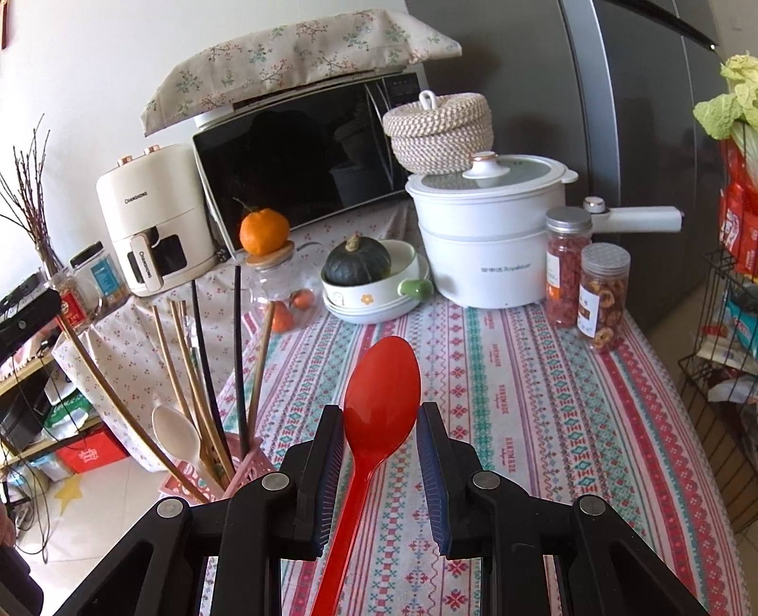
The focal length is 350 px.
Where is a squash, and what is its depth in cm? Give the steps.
Position in the image: (359, 259)
Opposite edges: (326, 260), (390, 257)
Size in the image = √((390 − 326)² + (260 − 257)²) = 64 px
Real size ≈ 9.8 cm
Distance from the camera = focal length × real size / size in the image = 350 × 9.8 / 64 = 53.6 cm
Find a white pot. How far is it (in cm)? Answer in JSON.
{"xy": [501, 272], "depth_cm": 43.6}
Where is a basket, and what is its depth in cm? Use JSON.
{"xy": [435, 133], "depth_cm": 43.9}
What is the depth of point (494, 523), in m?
0.063
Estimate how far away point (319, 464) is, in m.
0.084
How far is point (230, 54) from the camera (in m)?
0.438
